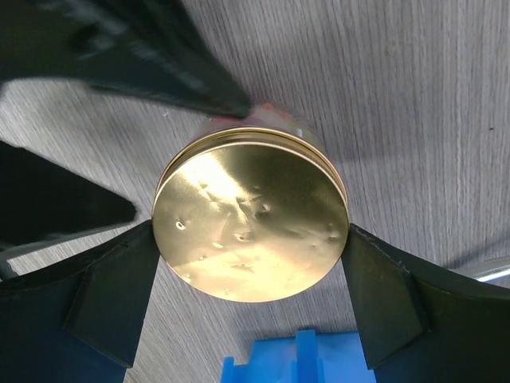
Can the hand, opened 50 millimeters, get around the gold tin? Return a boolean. False
